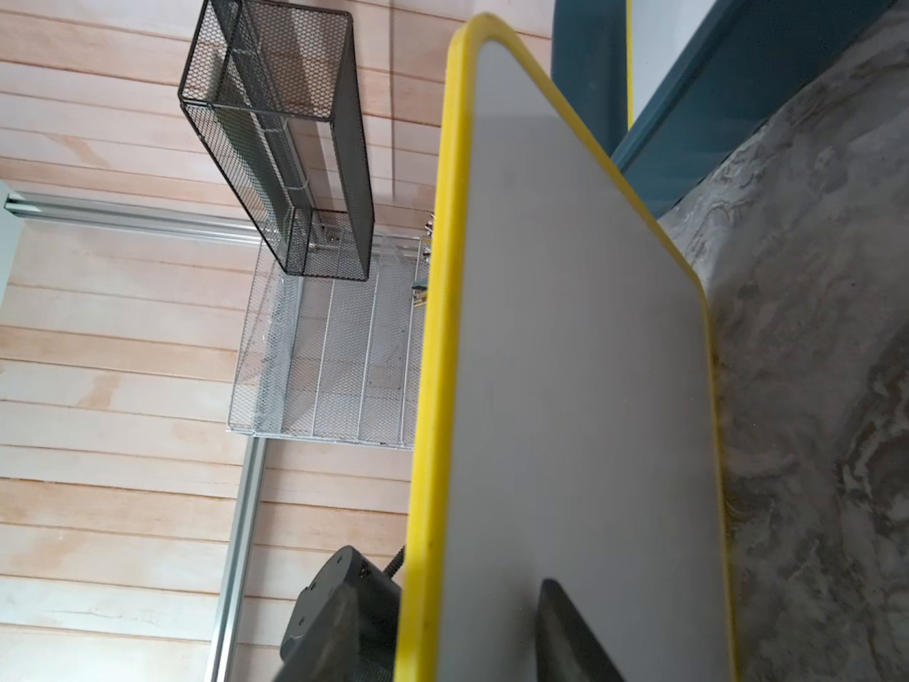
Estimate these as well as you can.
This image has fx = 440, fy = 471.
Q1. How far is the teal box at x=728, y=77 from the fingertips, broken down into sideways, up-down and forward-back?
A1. Right 4.5 inches / up 4.1 inches / forward 5.9 inches.

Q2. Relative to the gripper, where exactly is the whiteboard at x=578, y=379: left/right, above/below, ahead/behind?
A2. Right 1.4 inches / up 1.1 inches / forward 1.8 inches.

